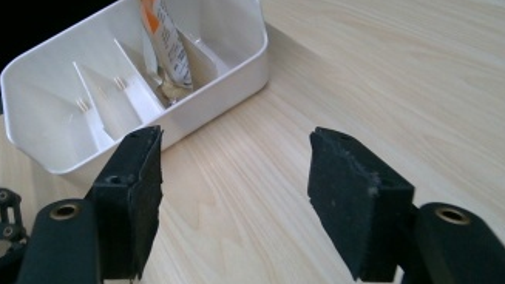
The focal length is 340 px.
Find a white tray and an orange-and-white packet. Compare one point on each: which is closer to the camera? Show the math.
White tray: pixel (240, 87), depth ≈ 30.8 cm
Orange-and-white packet: pixel (161, 27), depth ≈ 25.8 cm
Compare the depths: 25.8 < 30.8
Closer: orange-and-white packet
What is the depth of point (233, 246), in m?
0.245
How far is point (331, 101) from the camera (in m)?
0.301
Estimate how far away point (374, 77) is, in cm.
30.3
